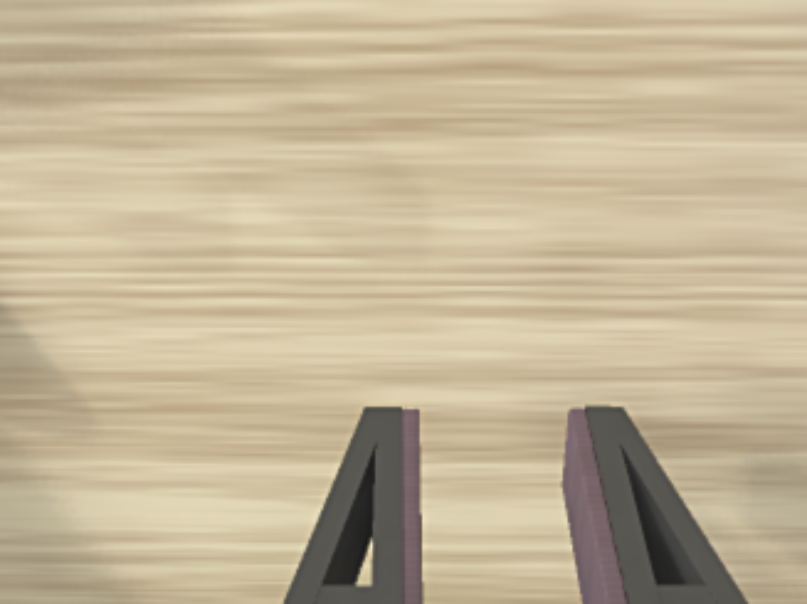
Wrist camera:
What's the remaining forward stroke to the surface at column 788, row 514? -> Approx. 2.2 cm.
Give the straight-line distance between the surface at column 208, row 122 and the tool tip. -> Approx. 5.1 cm.
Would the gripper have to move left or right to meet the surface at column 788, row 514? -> Right.
